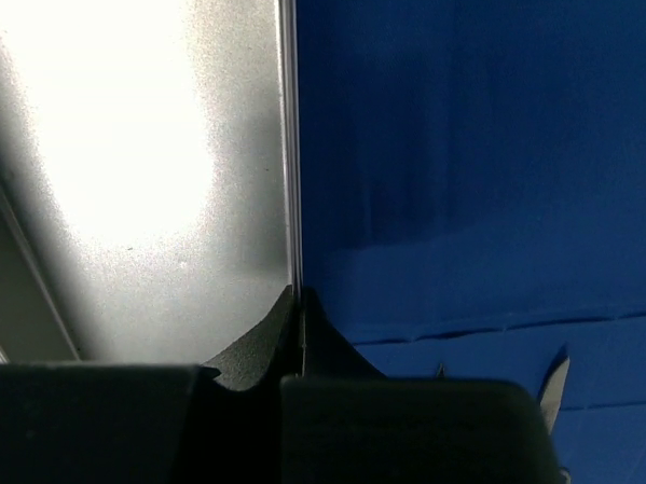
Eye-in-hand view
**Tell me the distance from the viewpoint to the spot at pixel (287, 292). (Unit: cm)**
It's about 13.4 centimetres away.

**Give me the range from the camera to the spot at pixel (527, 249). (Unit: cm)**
Its depth is about 16.3 centimetres.

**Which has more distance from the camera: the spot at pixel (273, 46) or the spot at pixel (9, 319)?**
the spot at pixel (9, 319)

